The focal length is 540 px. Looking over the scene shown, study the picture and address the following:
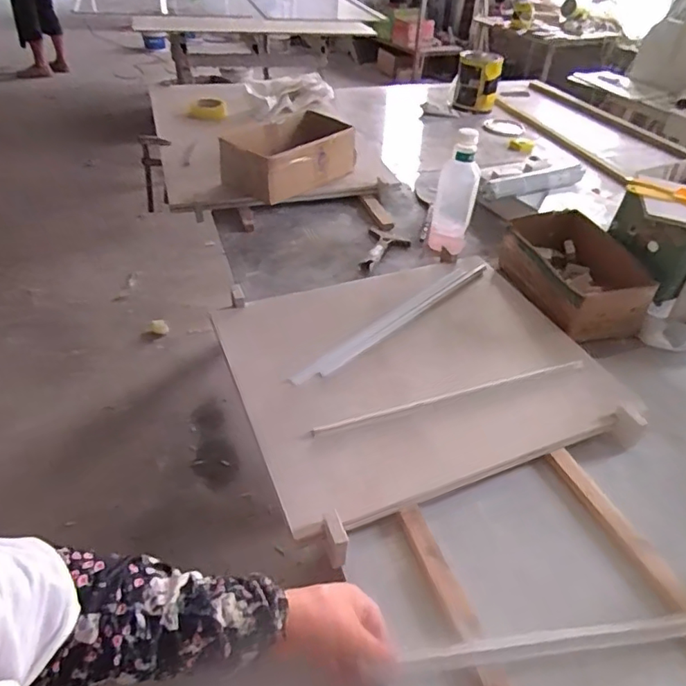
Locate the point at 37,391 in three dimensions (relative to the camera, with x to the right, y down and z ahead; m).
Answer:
(-1.031, 0.162, 1.867)

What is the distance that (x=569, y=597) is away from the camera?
586 mm

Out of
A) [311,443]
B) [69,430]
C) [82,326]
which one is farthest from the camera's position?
[82,326]

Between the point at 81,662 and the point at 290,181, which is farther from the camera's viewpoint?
the point at 290,181

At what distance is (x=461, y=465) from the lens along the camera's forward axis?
674 millimetres

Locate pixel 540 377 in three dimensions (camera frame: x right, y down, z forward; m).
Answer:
(0.293, 0.050, 0.789)

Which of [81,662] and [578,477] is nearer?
[81,662]

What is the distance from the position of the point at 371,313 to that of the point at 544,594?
1.561ft

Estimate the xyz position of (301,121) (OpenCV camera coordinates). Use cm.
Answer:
(-10.1, -53.6, 128.3)

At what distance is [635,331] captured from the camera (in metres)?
0.913

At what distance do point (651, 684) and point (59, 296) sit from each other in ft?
7.435

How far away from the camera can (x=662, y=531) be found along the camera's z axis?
64.1 centimetres

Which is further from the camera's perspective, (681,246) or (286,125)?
(286,125)

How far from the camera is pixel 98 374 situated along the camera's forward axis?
75.22 inches

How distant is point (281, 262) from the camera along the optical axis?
1.061 metres

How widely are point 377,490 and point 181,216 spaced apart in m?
2.261

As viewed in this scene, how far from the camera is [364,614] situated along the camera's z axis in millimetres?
522

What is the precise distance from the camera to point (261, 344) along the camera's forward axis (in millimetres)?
821

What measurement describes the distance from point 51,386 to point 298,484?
1558mm

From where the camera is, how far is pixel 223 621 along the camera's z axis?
1.480 feet

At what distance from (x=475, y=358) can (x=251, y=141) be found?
76.3 centimetres

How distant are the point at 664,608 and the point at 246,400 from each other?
53.8cm

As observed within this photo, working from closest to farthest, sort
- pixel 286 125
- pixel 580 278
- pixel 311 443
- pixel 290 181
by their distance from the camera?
pixel 311 443, pixel 580 278, pixel 290 181, pixel 286 125
